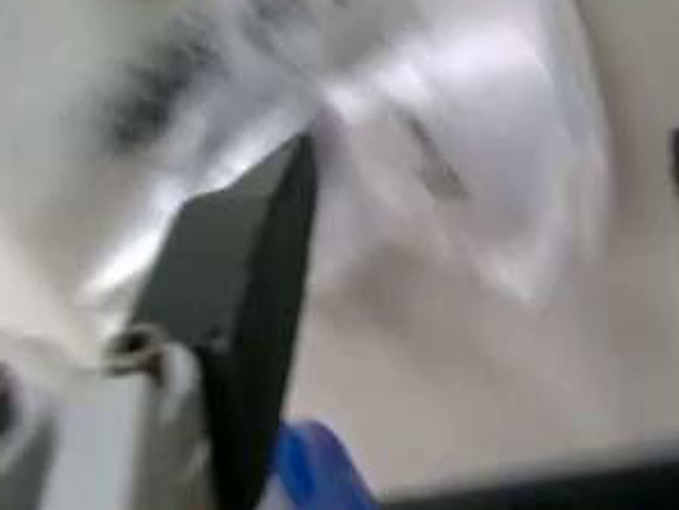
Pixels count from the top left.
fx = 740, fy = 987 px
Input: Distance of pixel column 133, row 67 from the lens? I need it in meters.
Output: Roughly 0.385 m from the viewpoint.
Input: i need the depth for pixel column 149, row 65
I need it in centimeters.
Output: Pixel column 149, row 65 sits about 38.5 cm away.
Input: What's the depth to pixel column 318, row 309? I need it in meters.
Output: It's about 0.467 m away.
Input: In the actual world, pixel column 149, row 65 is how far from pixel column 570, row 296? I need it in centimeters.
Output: Around 23.2 cm.
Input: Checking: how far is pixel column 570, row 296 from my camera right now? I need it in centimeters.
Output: Roughly 36.9 cm.
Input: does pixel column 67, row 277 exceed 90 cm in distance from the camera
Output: No.
